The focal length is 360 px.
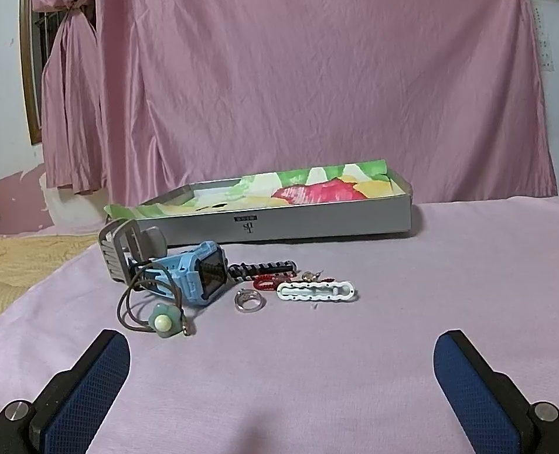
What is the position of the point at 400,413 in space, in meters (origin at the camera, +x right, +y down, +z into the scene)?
(0.057, 0.088, 0.146)

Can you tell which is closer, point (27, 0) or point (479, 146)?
point (479, 146)

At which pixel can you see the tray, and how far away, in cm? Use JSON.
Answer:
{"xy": [258, 224], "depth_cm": 35.5}

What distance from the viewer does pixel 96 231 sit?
162.8 cm

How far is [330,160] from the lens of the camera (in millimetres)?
1139

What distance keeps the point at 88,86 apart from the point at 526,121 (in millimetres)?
1818

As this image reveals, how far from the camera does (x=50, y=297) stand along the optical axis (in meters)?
0.302

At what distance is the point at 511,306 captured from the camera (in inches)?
8.11

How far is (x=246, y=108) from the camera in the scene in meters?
1.139

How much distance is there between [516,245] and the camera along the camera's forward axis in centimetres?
28.9

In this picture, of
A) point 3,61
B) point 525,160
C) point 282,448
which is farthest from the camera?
point 3,61

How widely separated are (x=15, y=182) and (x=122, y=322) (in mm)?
2127

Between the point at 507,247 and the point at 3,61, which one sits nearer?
the point at 507,247

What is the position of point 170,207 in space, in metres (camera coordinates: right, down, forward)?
(-0.174, -0.032, 0.556)

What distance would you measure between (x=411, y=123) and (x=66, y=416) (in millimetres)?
1173

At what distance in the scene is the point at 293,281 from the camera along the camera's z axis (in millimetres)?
270

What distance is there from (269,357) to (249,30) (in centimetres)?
115.1

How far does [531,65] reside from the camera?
92.2 centimetres
